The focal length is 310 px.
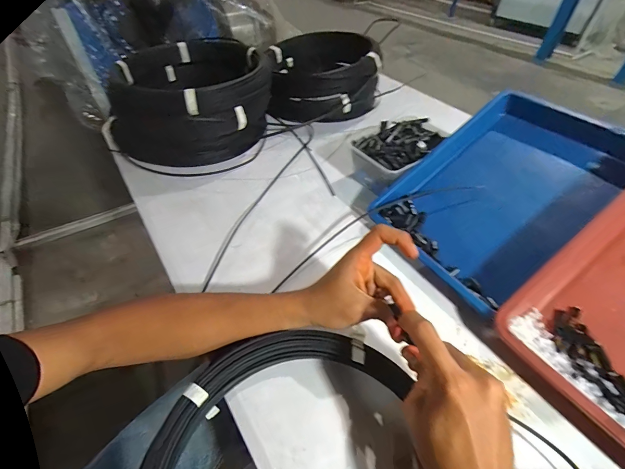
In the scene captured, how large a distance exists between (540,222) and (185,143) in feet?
1.936

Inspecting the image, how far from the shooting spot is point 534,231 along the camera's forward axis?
437mm

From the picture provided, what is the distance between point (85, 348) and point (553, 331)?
1.641ft

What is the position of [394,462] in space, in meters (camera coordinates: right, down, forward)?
(0.077, 0.217, 0.298)

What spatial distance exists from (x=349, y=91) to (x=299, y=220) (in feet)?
1.111

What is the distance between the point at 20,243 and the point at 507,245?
1794 millimetres

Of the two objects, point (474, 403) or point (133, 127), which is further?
point (133, 127)

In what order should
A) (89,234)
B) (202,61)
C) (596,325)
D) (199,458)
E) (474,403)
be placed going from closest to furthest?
(474,403), (596,325), (199,458), (202,61), (89,234)

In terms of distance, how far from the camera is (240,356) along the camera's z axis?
320 millimetres

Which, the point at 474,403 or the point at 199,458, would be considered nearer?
the point at 474,403

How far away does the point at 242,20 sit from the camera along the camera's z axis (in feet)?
4.297

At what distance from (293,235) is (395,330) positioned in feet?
0.779

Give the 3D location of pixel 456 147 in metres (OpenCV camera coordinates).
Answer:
(0.238, -0.144, 0.519)

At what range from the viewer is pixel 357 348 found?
326mm

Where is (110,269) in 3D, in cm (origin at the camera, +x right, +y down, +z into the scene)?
(-93.3, 16.0, 144.9)

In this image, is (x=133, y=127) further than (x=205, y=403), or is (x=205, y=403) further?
(x=133, y=127)

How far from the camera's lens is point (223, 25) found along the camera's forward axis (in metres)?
1.295

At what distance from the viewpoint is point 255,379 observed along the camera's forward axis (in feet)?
1.119

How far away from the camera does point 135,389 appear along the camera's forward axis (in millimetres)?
956

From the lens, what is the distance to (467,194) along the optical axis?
483mm

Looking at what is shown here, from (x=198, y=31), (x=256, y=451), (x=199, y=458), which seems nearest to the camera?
(x=256, y=451)

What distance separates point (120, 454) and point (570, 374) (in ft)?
1.856

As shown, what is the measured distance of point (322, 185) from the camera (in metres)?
0.576
